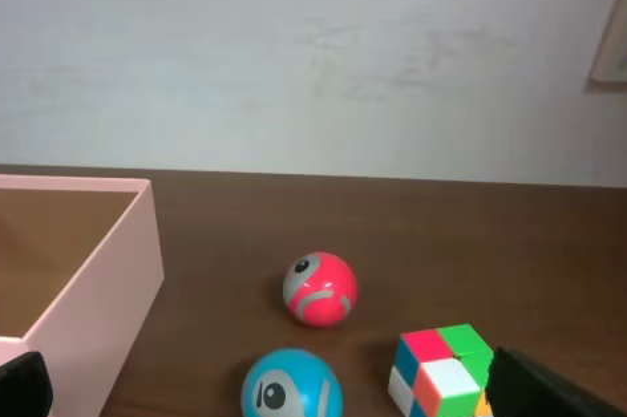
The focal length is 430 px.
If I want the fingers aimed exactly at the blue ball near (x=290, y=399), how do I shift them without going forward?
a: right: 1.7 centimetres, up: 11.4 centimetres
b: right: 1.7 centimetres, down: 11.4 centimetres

b

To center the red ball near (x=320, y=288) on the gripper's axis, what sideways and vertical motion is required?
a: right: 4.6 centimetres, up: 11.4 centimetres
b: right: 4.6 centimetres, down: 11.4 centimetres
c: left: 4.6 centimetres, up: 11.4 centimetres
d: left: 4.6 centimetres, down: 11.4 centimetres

b

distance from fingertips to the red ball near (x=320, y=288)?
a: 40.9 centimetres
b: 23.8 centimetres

b

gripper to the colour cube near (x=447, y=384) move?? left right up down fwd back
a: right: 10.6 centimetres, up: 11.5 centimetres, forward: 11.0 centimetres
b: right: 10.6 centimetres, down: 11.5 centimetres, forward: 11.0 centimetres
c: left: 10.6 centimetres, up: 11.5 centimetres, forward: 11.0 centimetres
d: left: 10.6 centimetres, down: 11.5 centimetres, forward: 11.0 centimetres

b

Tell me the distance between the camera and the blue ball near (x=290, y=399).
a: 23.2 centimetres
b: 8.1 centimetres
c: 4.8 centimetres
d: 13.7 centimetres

a

